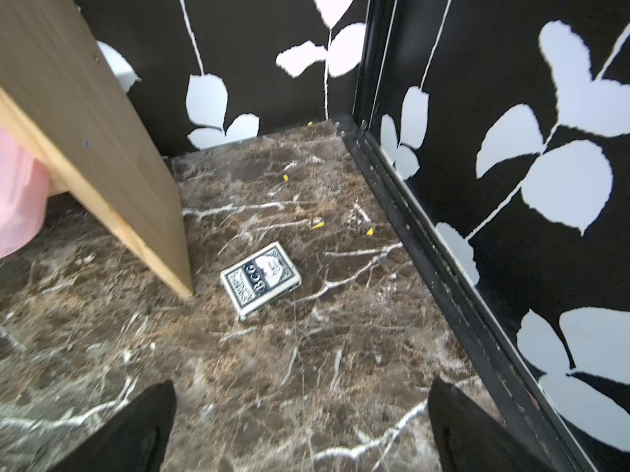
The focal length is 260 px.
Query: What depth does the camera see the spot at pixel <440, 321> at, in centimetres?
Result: About 34 centimetres from the camera.
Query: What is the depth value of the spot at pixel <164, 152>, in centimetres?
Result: It's roughly 50 centimetres from the lens.
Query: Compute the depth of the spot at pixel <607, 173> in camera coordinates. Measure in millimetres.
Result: Roughly 245 millimetres from the viewpoint.
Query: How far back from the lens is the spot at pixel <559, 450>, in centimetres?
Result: Looks like 29 centimetres.
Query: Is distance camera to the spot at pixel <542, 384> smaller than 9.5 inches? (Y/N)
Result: N
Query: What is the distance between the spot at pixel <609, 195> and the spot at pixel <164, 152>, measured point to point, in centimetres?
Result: About 62 centimetres apart.
